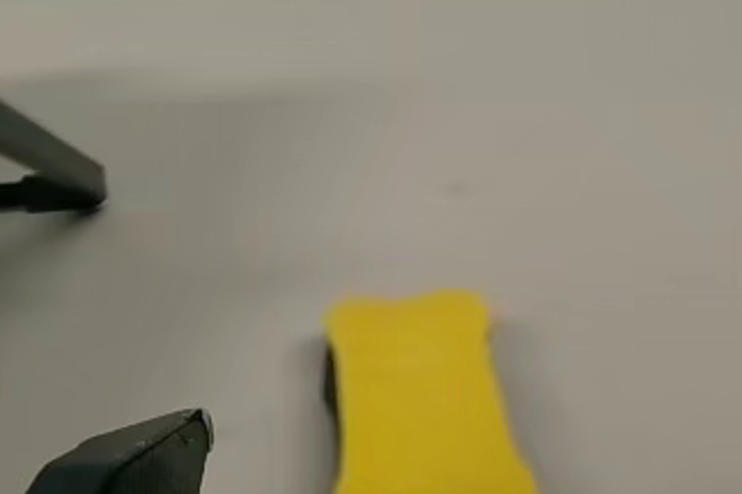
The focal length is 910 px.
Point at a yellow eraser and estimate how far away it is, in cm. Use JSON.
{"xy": [433, 488], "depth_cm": 17.1}
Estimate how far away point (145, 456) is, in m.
0.082
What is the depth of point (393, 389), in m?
0.189
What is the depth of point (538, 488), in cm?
19.5
